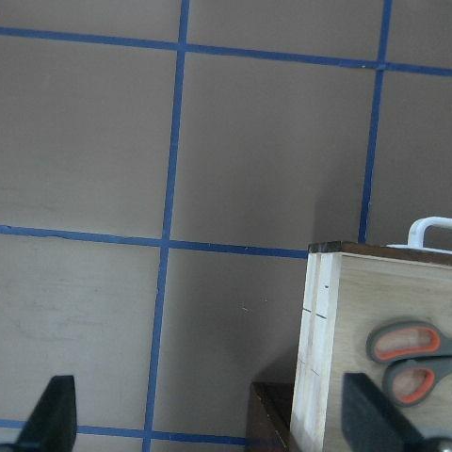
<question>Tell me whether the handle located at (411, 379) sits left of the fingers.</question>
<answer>no</answer>
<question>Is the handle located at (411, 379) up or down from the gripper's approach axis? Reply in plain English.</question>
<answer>Move the gripper down.</answer>
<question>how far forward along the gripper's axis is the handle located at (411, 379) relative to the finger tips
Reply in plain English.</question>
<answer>That'd be 24.7 cm.</answer>
